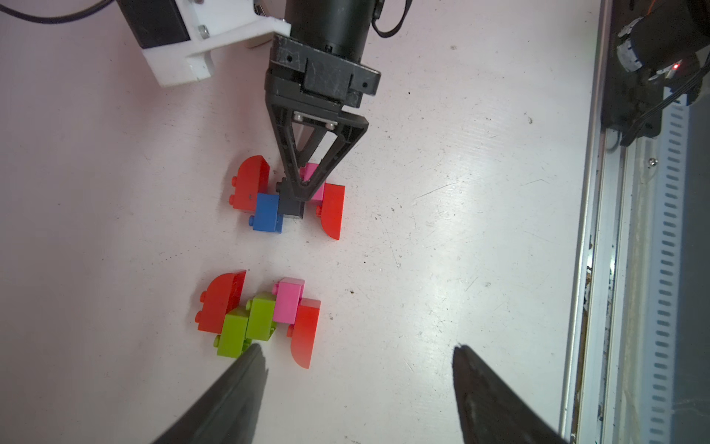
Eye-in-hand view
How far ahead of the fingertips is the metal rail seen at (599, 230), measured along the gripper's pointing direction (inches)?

Roughly 7.5in.

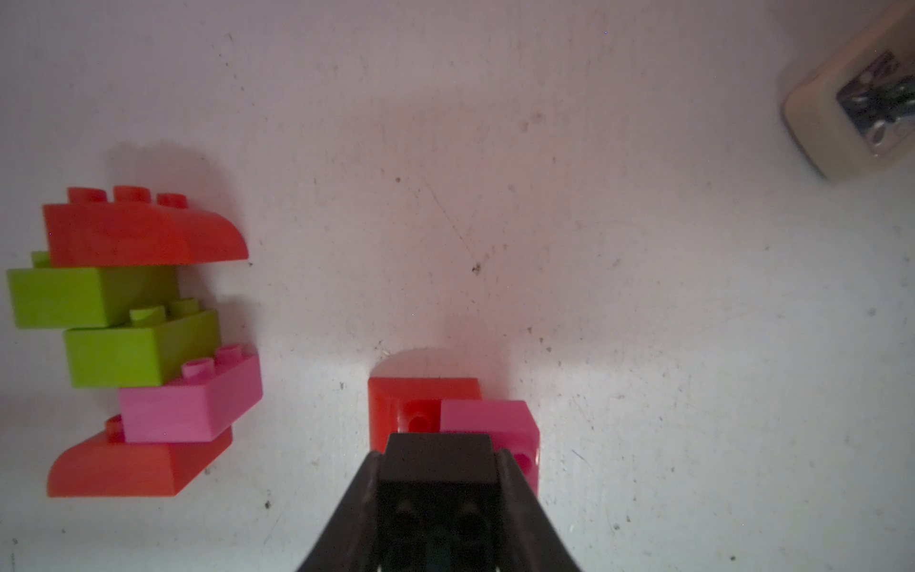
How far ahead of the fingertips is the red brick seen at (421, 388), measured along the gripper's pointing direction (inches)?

Roughly 1.4in.

